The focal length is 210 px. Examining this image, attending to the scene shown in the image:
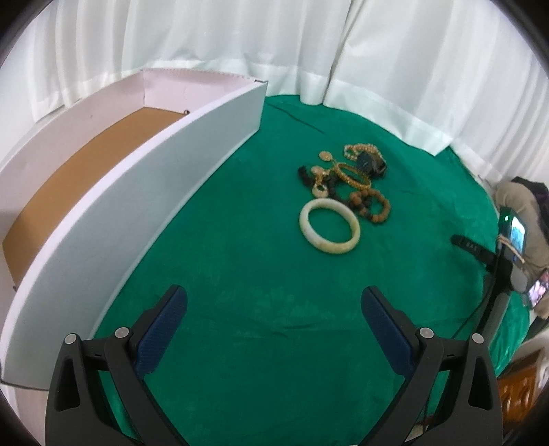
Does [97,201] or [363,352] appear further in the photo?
[363,352]

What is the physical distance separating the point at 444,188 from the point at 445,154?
1.050 feet

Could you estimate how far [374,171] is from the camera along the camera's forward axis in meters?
0.32

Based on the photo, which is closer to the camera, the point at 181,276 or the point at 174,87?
the point at 181,276

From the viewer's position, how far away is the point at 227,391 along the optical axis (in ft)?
0.42

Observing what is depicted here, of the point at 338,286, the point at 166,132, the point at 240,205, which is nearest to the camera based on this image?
the point at 166,132

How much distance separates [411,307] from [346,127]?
421 mm

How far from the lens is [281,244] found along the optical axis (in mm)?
226

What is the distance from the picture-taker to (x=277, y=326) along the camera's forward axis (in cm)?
17.0

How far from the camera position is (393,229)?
27.2 cm

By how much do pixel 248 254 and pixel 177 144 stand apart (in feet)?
0.42

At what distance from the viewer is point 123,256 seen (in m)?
0.15

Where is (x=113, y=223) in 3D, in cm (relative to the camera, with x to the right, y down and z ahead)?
(-12.3, -0.3, 12.9)

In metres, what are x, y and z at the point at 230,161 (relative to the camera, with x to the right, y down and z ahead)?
(-0.062, -0.096, 0.296)

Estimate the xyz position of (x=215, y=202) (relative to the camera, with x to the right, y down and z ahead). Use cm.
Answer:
(-6.8, -2.9, 24.4)

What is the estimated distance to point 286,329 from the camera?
17.0 cm

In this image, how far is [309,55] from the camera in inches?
15.81

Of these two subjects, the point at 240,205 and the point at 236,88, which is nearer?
the point at 240,205

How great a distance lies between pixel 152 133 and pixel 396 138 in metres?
0.61

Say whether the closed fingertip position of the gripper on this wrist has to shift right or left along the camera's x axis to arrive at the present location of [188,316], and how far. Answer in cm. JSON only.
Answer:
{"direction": "left", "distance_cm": 7.3}

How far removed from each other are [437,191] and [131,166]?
0.54 meters

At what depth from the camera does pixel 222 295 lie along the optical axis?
7.06 inches

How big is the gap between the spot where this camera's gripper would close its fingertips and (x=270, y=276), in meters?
0.07

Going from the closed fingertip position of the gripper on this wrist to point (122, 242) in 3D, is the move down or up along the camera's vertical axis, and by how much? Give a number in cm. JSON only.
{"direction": "up", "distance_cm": 2.2}

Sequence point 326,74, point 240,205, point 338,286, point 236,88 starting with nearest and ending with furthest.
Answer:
point 338,286 → point 240,205 → point 236,88 → point 326,74

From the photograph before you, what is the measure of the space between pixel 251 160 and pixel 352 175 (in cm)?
16.9

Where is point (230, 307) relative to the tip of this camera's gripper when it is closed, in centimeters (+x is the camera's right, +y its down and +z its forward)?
(-3.7, 3.6, 4.3)
